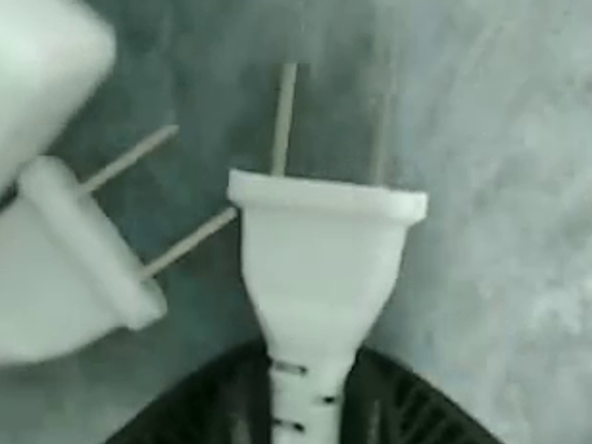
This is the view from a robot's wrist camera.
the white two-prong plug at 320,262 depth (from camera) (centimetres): 11.1
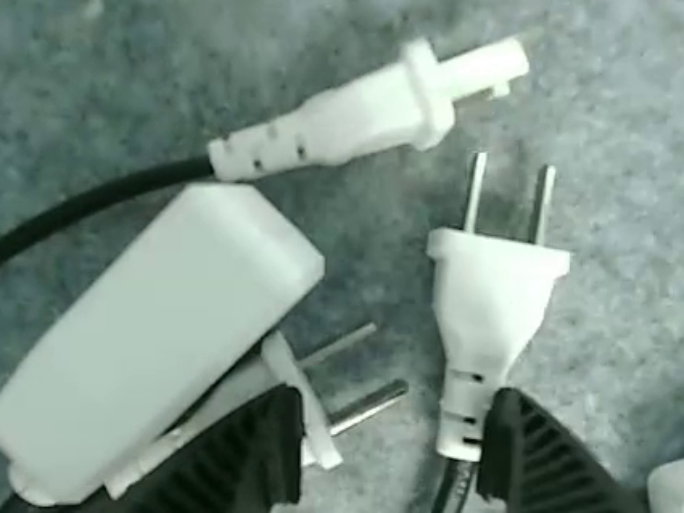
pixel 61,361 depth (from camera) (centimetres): 11.6
